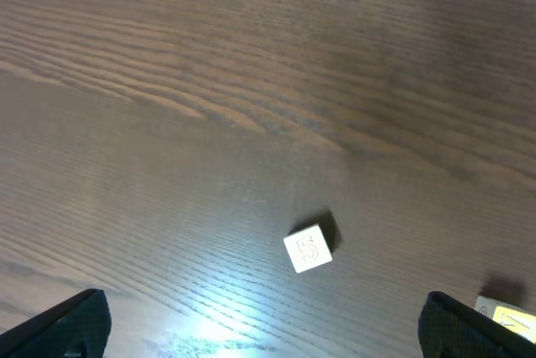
Is the block located at (308, 251) left or right of the gripper, and by how much?
a. 4 cm to the right
b. 4 cm to the left

a. 4 cm to the right

After going 7.9 cm forward, am I still short of the block located at (308, 251)?
a. Yes
b. No

a. Yes

